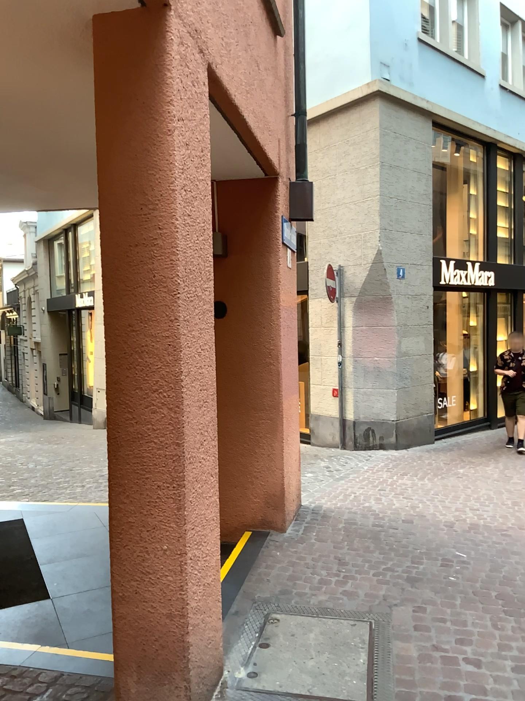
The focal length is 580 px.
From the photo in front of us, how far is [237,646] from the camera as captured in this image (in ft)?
9.12

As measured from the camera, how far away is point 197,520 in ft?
7.09

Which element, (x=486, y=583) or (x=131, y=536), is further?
(x=486, y=583)

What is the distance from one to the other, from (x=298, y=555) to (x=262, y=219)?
2436 millimetres

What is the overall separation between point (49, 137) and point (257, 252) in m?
1.68

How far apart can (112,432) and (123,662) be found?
85 cm

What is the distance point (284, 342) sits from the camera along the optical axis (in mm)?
4469

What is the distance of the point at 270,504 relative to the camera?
453 centimetres

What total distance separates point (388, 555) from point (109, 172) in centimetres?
313

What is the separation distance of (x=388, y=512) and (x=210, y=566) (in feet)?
10.1

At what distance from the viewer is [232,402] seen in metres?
4.59

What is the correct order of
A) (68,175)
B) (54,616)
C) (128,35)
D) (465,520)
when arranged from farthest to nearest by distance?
(465,520) > (68,175) > (54,616) > (128,35)

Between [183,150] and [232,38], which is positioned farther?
[232,38]

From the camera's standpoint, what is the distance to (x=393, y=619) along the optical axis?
3066 millimetres

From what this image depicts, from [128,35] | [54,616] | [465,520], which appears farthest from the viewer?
[465,520]

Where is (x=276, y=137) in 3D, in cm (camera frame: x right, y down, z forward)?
(11, -154, 437)

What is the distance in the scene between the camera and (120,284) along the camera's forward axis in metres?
2.07

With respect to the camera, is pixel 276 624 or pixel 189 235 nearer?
pixel 189 235

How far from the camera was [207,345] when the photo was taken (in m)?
2.32

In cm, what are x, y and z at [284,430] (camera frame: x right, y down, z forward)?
(18, 68, 455)

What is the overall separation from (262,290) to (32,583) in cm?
257

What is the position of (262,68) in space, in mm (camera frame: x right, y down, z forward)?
(8, -1860, 3953)

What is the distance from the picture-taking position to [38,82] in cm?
261
